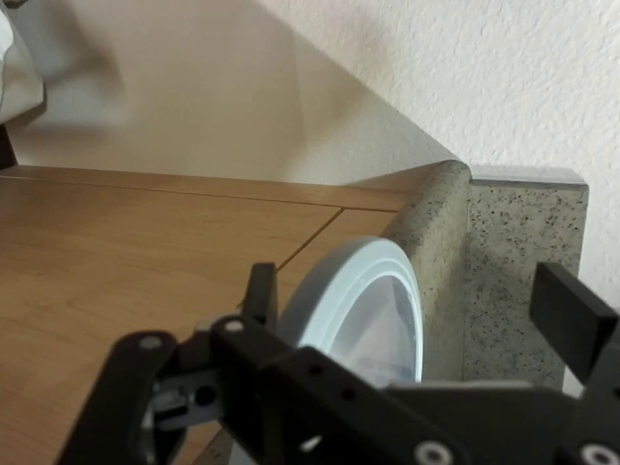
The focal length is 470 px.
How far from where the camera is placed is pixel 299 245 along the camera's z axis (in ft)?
1.338

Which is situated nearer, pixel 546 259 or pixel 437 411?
pixel 437 411

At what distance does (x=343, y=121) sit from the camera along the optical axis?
48.9 cm

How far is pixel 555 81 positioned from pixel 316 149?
9.32 inches

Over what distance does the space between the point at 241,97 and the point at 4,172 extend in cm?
45.5

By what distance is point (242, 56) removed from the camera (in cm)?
50.8

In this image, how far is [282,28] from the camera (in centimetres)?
47.5

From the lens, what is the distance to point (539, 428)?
0.085 m

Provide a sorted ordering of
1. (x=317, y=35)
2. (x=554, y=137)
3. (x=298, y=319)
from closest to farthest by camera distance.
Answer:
(x=298, y=319) → (x=554, y=137) → (x=317, y=35)

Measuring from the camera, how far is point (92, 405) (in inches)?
3.52

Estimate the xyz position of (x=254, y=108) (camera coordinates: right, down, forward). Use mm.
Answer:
(-61, -138, 528)

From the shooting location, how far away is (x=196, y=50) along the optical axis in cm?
53.0

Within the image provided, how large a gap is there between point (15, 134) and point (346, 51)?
0.562m

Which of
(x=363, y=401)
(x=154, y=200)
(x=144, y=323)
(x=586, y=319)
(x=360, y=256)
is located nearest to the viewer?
(x=363, y=401)

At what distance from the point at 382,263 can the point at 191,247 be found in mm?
257

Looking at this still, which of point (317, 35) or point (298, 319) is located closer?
point (298, 319)

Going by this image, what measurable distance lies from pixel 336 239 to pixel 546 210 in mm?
190

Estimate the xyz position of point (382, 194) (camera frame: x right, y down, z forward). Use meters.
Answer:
(0.075, -0.040, 0.490)

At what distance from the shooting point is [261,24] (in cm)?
48.3

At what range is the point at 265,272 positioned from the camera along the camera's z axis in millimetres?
149

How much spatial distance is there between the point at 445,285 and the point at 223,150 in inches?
12.47

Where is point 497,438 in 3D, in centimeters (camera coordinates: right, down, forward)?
(3.3, 3.6, 8.3)

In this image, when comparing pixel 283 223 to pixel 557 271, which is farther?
pixel 283 223
